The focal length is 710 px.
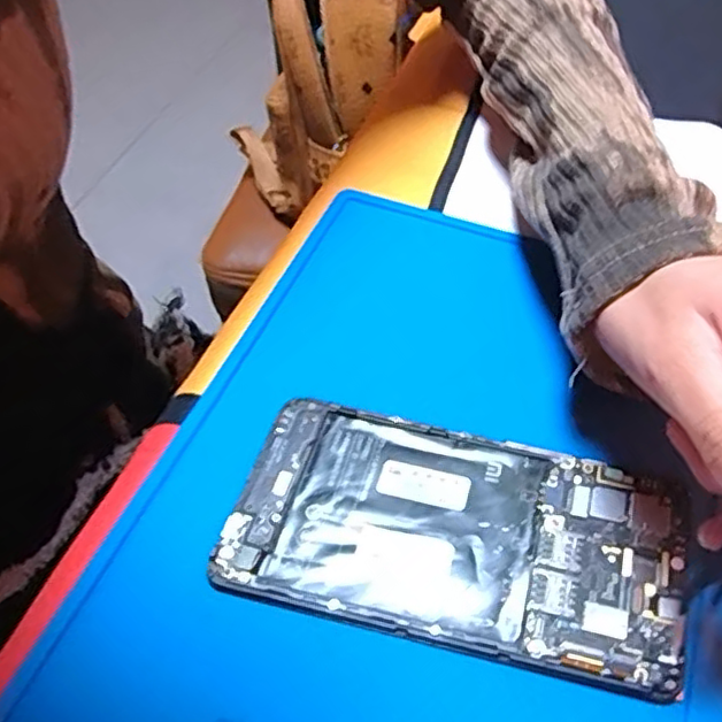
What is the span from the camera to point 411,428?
0.835ft

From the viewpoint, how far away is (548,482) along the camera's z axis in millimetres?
237

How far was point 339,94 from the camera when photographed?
630 millimetres

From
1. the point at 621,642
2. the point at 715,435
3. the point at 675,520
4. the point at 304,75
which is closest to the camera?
the point at 715,435

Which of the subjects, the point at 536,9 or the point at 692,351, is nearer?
the point at 692,351

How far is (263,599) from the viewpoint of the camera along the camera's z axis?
8.77 inches

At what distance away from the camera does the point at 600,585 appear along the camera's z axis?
212 mm

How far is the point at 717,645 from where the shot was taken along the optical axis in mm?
206

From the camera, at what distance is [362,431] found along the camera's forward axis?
10.05 inches

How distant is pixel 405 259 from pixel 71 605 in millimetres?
186

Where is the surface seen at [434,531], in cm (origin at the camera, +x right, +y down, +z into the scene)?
(2.5, 5.6, 23.2)

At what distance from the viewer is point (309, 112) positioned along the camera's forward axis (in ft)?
2.153

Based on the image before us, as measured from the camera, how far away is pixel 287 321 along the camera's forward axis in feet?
0.985

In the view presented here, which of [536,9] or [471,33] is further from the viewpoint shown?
[471,33]

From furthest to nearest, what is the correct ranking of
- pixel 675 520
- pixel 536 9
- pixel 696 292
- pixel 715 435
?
pixel 536 9 → pixel 675 520 → pixel 696 292 → pixel 715 435

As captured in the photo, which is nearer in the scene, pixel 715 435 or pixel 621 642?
pixel 715 435

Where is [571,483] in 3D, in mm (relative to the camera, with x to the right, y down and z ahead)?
(73, 42, 235)

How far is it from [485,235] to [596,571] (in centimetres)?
16.3

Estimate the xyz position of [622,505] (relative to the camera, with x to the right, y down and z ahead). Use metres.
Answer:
(0.089, 0.049, 0.229)

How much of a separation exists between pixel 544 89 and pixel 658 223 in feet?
0.323

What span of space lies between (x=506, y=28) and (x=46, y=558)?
299mm

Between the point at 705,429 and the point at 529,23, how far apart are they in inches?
8.51

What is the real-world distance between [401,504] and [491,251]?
131 mm
